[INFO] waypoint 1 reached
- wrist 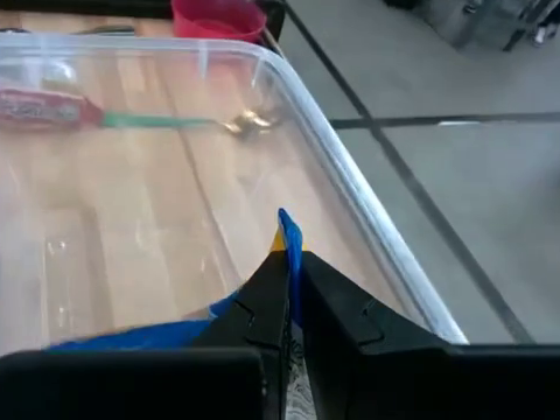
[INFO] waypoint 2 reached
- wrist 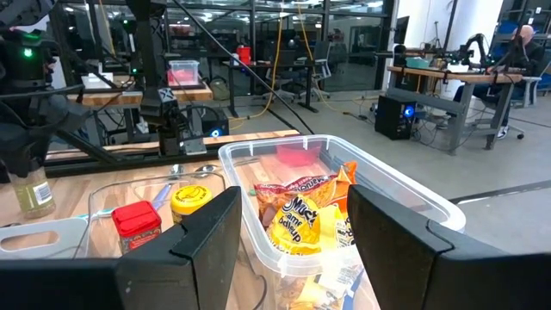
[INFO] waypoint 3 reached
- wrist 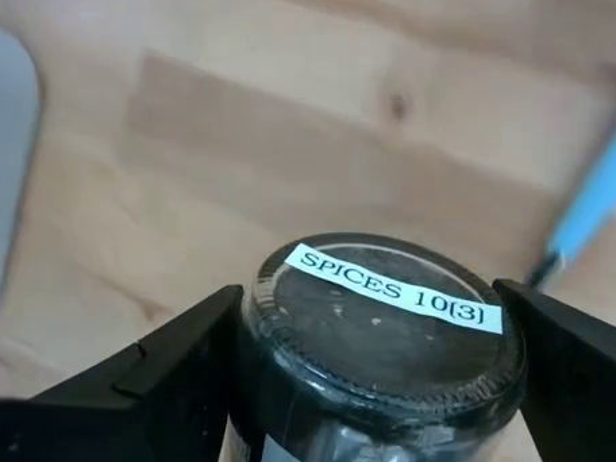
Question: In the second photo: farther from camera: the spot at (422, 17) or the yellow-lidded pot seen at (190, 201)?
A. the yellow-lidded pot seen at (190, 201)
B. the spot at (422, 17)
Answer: B. the spot at (422, 17)

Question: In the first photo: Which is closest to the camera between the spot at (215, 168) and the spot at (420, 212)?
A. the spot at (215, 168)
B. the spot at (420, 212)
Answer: A. the spot at (215, 168)

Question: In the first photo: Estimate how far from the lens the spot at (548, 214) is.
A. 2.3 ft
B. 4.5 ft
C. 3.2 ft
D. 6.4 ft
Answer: D. 6.4 ft

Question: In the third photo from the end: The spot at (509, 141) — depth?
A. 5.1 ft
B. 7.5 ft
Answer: B. 7.5 ft

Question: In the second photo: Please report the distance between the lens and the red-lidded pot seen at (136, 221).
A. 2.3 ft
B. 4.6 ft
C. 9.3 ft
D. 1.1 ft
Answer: D. 1.1 ft

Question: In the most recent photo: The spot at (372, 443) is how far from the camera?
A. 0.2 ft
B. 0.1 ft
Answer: A. 0.2 ft

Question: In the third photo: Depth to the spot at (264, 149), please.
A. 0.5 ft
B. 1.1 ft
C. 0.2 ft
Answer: A. 0.5 ft

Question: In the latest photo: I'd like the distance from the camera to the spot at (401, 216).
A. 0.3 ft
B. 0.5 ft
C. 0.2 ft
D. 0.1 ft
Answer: B. 0.5 ft

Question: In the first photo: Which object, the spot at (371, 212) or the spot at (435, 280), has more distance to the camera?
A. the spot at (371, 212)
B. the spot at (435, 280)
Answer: B. the spot at (435, 280)

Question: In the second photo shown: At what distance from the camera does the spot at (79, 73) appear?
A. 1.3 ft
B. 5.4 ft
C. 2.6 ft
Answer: B. 5.4 ft

